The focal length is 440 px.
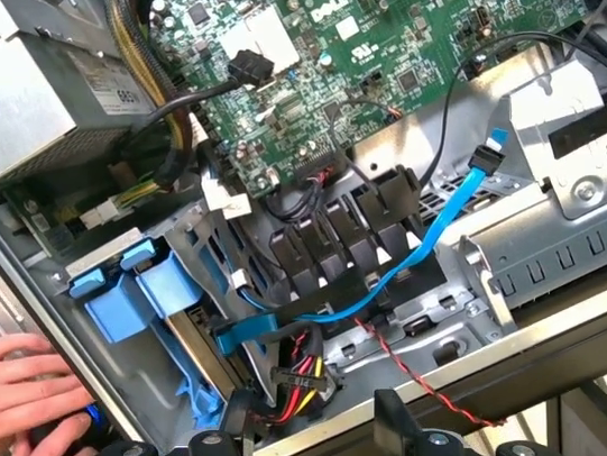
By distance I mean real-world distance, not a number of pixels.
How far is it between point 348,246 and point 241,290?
2.85 inches

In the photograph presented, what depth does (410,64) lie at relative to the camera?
0.325 meters

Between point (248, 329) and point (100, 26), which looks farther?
point (100, 26)

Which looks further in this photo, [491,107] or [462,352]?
[491,107]

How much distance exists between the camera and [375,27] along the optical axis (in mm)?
318

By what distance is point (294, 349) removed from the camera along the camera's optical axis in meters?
0.285

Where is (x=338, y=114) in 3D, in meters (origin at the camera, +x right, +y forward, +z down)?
(0.026, 0.333, -0.085)

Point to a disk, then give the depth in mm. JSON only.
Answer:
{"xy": [195, 348], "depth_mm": 232}

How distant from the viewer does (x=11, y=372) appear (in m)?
0.352

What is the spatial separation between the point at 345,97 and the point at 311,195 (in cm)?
7.7

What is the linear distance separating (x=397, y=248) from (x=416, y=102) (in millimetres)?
124

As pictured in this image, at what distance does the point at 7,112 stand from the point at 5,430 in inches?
11.40

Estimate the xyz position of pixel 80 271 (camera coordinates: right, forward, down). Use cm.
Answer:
(-11.2, 21.4, 2.2)

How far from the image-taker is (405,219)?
0.907ft

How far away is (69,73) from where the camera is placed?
206 millimetres

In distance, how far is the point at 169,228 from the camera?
221 mm

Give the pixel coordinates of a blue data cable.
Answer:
(450, 213)

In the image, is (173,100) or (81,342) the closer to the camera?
(81,342)

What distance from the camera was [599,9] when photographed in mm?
292
